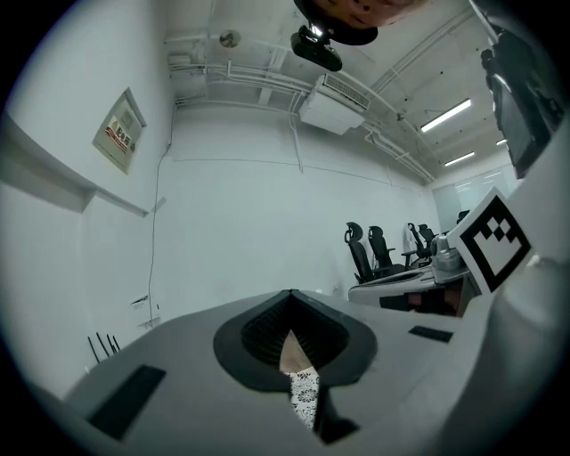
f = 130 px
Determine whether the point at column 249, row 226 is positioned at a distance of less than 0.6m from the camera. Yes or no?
no
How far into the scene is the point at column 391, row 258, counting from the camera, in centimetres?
around 211.9cm
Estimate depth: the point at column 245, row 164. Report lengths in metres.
around 1.393m
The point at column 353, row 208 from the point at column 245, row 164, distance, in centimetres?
around 160.1cm
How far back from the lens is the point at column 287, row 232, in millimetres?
around 1454mm
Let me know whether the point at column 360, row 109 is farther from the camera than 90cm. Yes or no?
yes
